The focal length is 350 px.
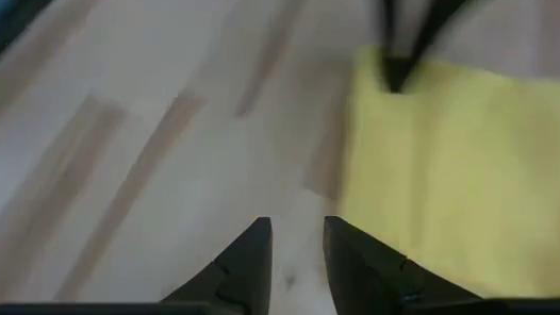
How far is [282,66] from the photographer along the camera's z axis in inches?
9.95

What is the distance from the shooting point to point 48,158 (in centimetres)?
19.7

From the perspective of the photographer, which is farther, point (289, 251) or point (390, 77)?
point (390, 77)

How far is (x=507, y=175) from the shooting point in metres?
0.240

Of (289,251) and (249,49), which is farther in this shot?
(249,49)

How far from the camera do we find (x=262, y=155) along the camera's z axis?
0.721 feet

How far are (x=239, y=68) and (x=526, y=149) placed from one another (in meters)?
0.209

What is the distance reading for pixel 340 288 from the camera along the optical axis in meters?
0.089

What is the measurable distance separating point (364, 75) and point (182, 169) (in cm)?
14.5

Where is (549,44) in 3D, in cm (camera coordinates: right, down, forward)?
(22.8, -9.6, 30.7)

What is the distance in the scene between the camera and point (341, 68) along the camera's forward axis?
26.0cm

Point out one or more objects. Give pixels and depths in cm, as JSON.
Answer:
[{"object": "towel", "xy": [471, 194], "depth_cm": 22.9}]

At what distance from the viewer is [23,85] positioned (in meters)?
0.214

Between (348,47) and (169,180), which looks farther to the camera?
(348,47)

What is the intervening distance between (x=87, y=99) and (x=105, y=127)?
25 millimetres

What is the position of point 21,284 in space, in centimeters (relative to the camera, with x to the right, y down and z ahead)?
(-13.3, 6.5, 16.7)

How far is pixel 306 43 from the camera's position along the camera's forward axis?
26.6 centimetres

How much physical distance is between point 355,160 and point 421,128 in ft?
0.183
